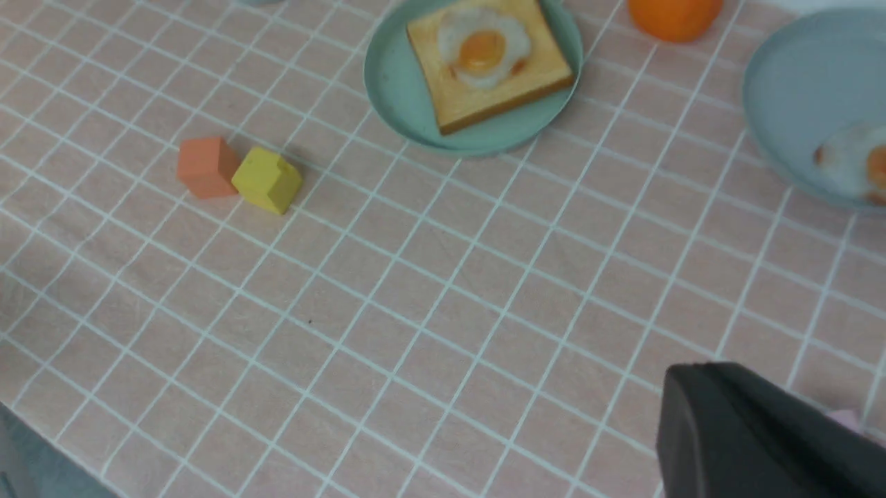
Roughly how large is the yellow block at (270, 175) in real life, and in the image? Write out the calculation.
Actual span ~ 4.5 cm
Endpoints: (253, 203), (282, 158)
Apparent span = sqrt((282 - 253)**2 + (203 - 158)**2) = 54 px
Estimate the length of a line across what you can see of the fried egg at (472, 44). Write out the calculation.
Actual span ~ 8.0 cm
Endpoints: (438, 31), (524, 64)
Apparent span = sqrt((524 - 438)**2 + (64 - 31)**2) = 92 px
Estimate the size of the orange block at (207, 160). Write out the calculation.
Actual span ~ 4.9 cm
Endpoints: (205, 137), (211, 197)
Apparent span = sqrt((211 - 205)**2 + (197 - 137)**2) = 60 px
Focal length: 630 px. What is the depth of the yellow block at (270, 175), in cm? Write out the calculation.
Depth = focal length * actual span / apparent span = 630 * 4.5 / 54 = 52.5 cm
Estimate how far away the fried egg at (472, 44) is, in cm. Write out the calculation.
Depth = focal length * actual span / apparent span = 630 * 8.0 / 92 = 54.8 cm
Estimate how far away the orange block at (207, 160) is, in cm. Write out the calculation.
Depth = focal length * actual span / apparent span = 630 * 4.9 / 60 = 51.5 cm
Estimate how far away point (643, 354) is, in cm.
43.7
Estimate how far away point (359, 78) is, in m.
0.57
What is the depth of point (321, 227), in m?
0.51
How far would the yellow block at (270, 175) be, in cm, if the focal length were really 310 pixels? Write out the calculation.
Depth = focal length * actual span / apparent span = 310 * 4.5 / 54 = 25.8 cm
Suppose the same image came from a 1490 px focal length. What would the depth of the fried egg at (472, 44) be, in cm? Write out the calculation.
Depth = focal length * actual span / apparent span = 1490 * 8.0 / 92 = 129.6 cm
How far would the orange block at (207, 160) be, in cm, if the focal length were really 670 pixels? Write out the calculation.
Depth = focal length * actual span / apparent span = 670 * 4.9 / 60 = 54.7 cm
